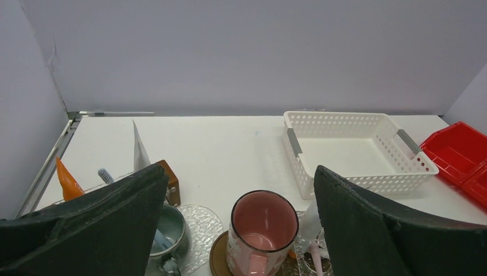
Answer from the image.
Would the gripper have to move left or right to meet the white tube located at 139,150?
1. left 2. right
1.

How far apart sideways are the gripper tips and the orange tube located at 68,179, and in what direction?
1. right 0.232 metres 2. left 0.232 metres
2.

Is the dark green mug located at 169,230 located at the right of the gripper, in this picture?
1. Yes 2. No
2.

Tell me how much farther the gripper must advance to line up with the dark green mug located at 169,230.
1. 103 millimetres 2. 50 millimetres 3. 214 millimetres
2.

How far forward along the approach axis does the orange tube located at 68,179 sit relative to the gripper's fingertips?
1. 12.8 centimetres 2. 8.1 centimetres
2.

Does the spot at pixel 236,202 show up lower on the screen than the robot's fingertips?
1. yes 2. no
1.

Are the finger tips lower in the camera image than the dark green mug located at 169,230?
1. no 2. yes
1.

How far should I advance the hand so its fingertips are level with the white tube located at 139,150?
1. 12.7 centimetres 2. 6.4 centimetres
1.

